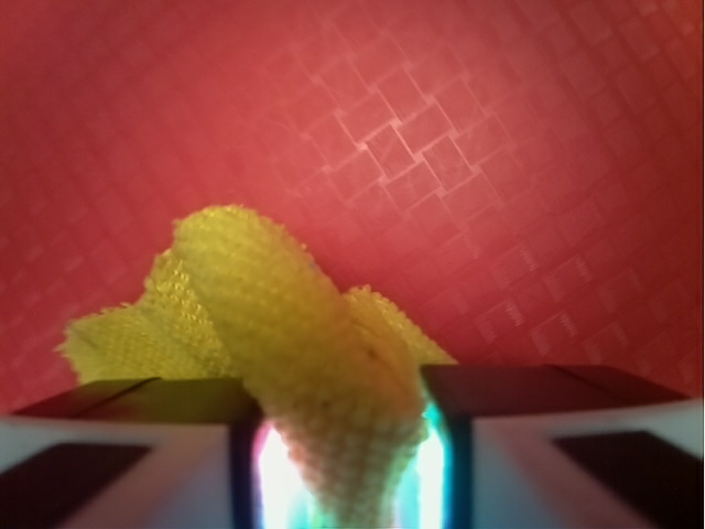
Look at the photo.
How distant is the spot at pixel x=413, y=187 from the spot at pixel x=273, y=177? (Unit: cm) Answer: 3.1 cm
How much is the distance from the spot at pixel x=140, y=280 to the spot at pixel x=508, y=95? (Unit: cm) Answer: 9.3 cm
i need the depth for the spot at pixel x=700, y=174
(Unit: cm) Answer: 7.4 cm
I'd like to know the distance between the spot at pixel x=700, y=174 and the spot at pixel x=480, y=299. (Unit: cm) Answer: 5.9 cm
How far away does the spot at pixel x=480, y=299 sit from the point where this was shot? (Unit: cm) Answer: 8.0 cm
